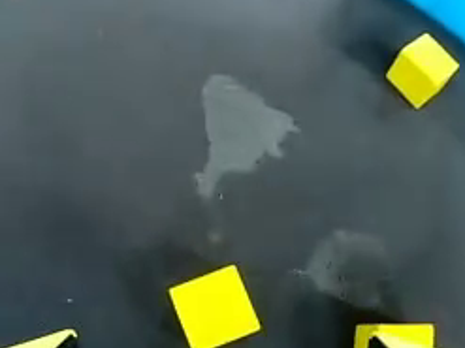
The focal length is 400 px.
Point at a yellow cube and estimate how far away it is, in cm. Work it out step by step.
Pixel: (213, 307)
Edge pixels: (179, 322), (248, 296)
Apparent size = √((248 − 179)² + (322 − 296)²) = 74 px
Real size ≈ 3.1 cm
Depth = focal length × real size / apparent size = 400 × 3.1 / 74 = 16.8 cm
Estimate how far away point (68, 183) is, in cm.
20.7
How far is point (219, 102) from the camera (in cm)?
22.5
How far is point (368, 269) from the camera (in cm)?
19.7
